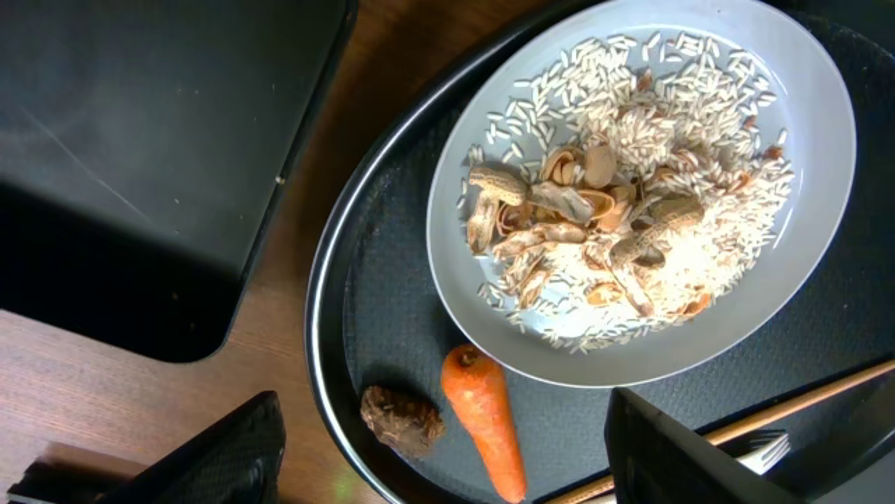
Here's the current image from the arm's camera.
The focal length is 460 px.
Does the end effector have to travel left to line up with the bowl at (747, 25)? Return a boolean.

False

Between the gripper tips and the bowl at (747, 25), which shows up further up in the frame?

The bowl at (747, 25)

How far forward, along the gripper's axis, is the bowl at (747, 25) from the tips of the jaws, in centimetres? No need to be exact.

12

